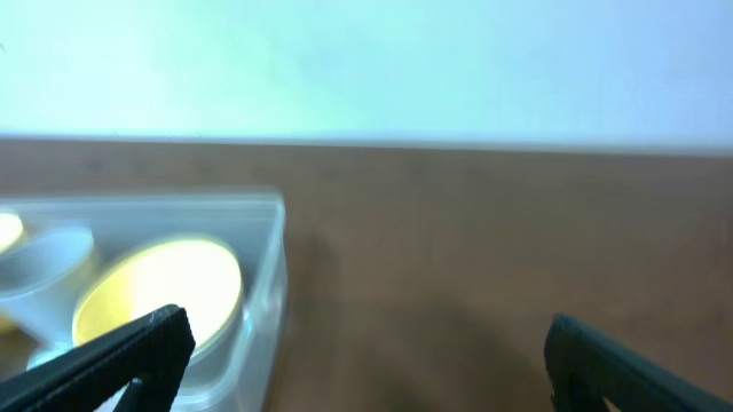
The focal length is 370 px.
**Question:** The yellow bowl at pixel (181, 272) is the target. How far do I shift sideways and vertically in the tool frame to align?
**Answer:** 15.8 cm left, 11.5 cm down

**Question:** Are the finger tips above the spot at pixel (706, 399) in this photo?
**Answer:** yes

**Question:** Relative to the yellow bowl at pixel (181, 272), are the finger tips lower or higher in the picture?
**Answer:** lower

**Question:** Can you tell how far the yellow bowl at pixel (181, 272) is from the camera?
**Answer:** roughly 31.9 cm

